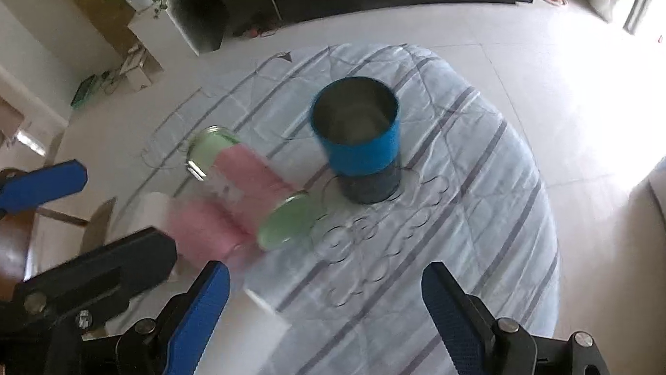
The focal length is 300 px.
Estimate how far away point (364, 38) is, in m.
1.377
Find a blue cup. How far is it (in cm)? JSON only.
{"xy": [354, 113], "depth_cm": 21.4}
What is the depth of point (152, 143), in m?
0.395
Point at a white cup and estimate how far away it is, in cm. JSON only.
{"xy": [250, 330], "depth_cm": 21.5}
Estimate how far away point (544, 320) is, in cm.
20.5
